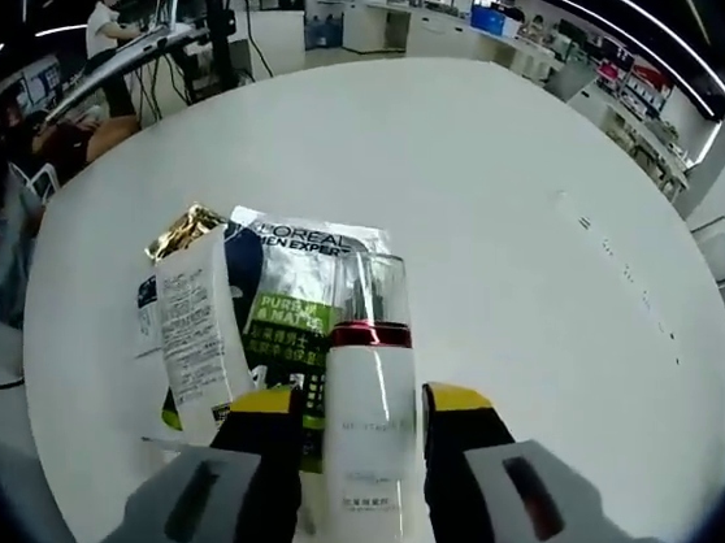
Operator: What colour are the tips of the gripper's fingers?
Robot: The tips are yellow.
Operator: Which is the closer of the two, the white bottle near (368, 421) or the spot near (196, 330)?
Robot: the white bottle
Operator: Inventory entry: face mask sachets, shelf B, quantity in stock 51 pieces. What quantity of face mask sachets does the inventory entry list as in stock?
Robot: The entry lists 51 pieces in stock.
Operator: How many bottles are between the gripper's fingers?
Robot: There is one bottle between the gripper's fingers.
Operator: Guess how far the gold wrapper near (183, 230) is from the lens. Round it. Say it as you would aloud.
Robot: eighteen centimetres
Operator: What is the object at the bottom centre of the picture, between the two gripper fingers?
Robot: It is a white cosmetic bottle with a clear cap.
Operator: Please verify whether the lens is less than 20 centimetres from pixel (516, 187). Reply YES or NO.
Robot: NO
